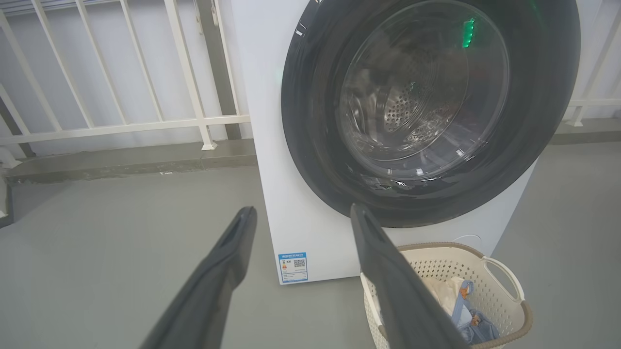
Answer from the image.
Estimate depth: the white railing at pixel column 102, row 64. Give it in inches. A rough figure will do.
35 in
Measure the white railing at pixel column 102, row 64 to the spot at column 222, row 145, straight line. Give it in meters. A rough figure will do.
0.55 m
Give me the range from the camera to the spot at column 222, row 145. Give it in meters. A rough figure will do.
1.12 m
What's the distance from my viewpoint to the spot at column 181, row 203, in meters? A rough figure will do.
0.89 m
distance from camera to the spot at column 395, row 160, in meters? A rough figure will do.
0.49 m
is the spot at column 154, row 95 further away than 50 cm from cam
Yes
